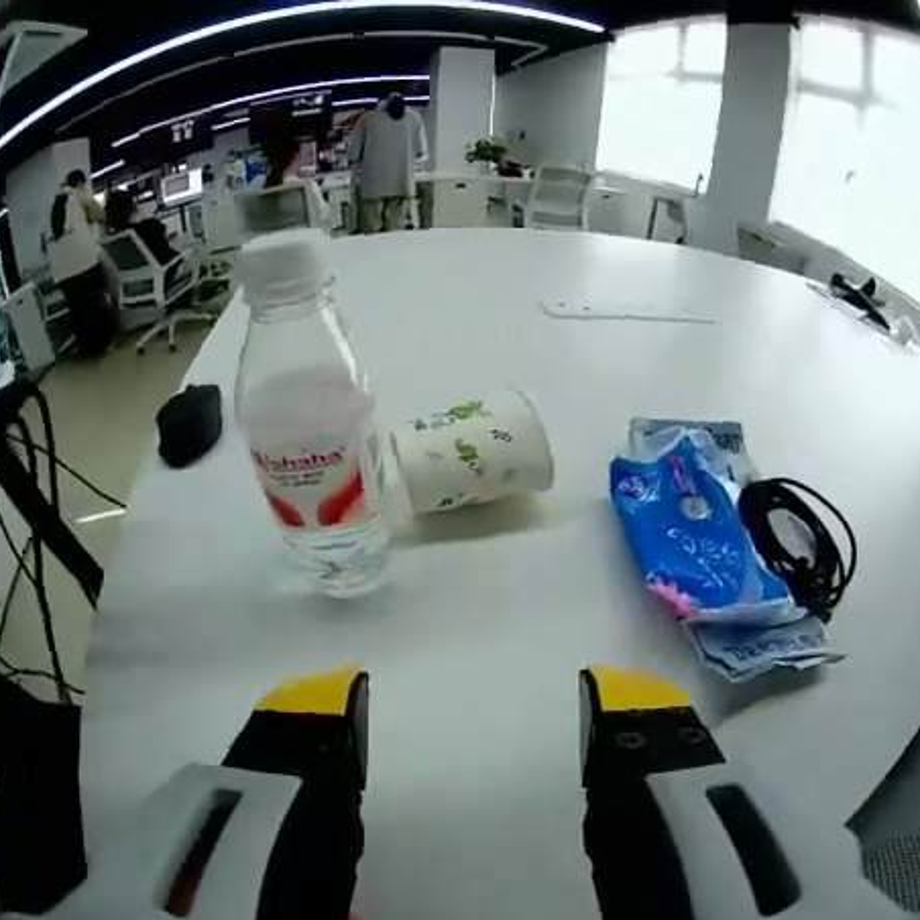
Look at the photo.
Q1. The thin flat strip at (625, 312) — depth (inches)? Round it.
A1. 21 in

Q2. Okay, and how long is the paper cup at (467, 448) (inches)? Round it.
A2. 3 in

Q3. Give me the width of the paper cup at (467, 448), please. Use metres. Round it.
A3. 0.06 m

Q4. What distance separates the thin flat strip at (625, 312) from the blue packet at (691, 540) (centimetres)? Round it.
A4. 42 cm

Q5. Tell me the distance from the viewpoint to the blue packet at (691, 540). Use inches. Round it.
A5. 9 in

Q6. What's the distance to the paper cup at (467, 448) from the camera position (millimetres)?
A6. 231 mm

